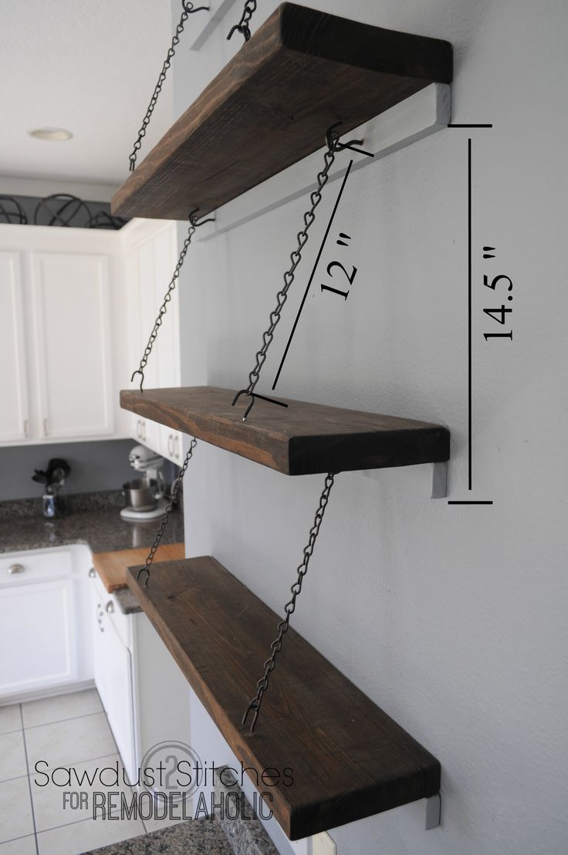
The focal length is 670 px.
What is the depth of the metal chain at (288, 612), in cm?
80.8
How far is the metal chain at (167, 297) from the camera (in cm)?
138.8
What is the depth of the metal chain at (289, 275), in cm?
81.8
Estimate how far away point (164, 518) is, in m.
1.312
